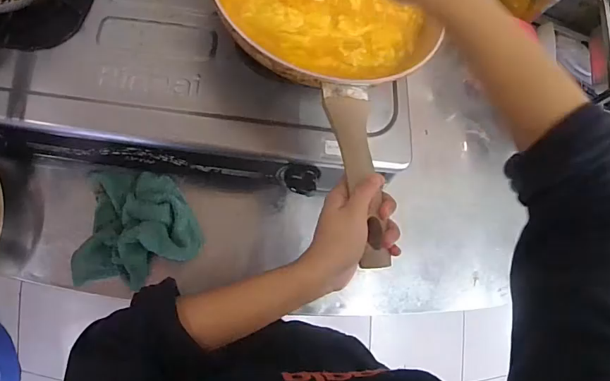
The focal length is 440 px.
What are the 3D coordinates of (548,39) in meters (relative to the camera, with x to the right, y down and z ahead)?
(0.499, -0.291, 0.742)

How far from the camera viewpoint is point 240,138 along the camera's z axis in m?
0.520

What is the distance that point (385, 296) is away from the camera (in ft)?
2.048

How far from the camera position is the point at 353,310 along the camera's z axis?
60.6cm

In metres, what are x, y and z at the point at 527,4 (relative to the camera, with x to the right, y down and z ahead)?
(0.446, -0.353, 0.720)

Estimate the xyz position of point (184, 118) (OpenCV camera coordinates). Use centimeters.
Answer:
(-14.4, -8.3, 49.6)

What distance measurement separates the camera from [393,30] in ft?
1.654

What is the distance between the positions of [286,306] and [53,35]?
1.405ft

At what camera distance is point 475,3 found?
253mm

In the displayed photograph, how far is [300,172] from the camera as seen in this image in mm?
548

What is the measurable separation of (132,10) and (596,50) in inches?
31.70

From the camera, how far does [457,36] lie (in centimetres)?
26.5

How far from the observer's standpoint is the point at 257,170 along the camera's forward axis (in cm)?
54.6

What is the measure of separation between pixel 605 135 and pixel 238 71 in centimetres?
41.2

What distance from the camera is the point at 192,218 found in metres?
0.540

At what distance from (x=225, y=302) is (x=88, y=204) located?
287 mm
